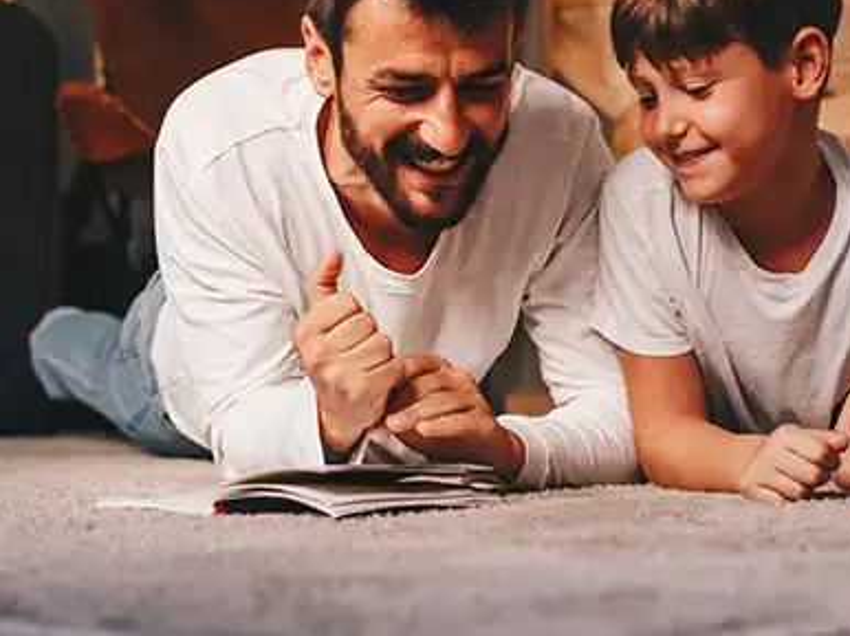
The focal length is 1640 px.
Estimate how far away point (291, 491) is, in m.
1.28
